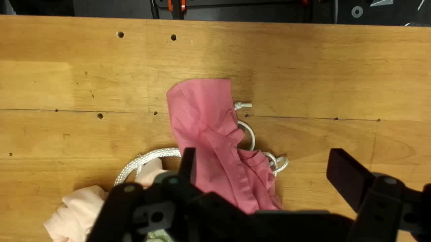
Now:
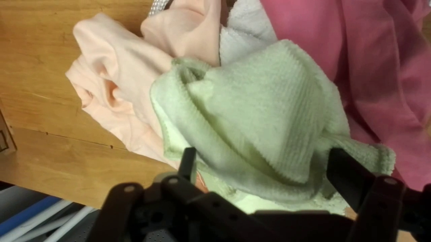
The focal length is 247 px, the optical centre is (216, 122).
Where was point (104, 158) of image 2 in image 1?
out of view
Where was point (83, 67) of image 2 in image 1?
[64, 221]
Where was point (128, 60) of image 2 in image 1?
hidden
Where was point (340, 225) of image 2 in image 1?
on the gripper
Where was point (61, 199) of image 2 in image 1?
out of view
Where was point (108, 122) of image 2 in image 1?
out of view
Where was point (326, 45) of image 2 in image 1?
hidden
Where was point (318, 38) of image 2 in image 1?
hidden
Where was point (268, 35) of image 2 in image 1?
hidden
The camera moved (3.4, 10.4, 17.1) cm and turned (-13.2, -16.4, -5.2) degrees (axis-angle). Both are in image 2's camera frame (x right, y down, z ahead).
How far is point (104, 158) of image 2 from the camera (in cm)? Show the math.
Same point in image 1: out of view, so can't triangulate
Depth ≈ 42.2 cm
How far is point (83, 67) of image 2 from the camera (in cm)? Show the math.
Same point in image 1: (64, 221)
Lens distortion: small
Corrected for the turn = (64, 221) rotated by (13.2, 16.4, 5.2) degrees = (150, 143)
Shift in y = 143 - 67 = 76 px
Pixels from centre = 143 - 122 = 21 px
Depth = (focal length × move down - pixels from centre × move ahead) / shift = (247 × 10.4 - 21 × 17.1) / 76 = (2568.8 - 359.1) / 76 = 2209.7 / 76 = 29.1 cm
